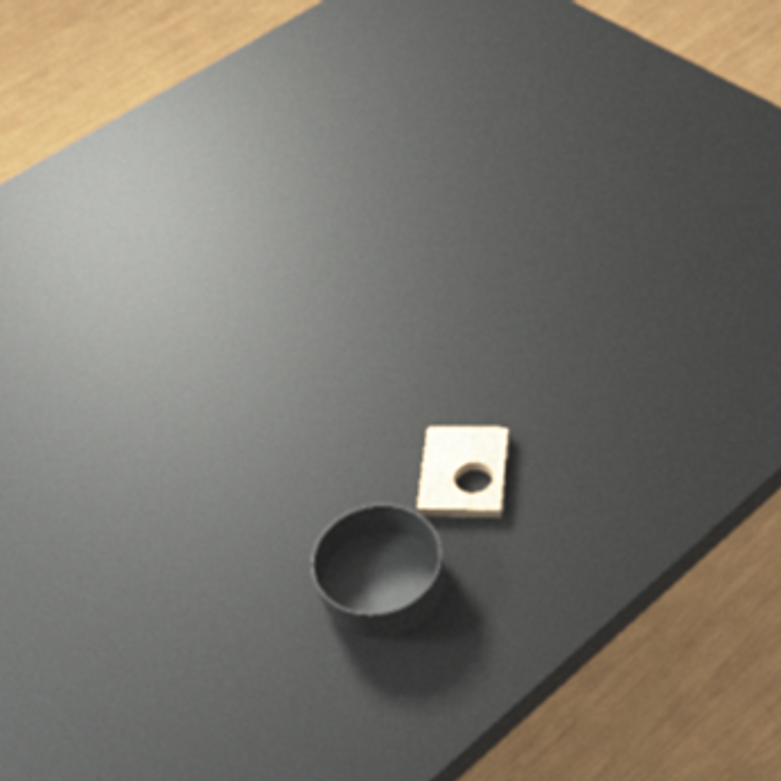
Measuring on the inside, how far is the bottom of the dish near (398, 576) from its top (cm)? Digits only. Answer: 3.2
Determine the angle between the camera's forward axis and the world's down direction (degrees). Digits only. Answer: 42
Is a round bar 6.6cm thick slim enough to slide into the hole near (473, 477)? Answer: no
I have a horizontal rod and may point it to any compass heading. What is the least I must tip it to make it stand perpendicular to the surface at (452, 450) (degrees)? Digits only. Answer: 90
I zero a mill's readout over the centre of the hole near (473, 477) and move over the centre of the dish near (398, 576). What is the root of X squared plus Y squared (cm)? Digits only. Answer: 11.0
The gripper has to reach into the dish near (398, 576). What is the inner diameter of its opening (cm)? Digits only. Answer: 9.3
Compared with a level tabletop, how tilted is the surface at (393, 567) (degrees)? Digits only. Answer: 0
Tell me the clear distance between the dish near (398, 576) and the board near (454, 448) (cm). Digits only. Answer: 1.8
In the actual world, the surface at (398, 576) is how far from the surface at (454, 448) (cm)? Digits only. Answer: 12.1
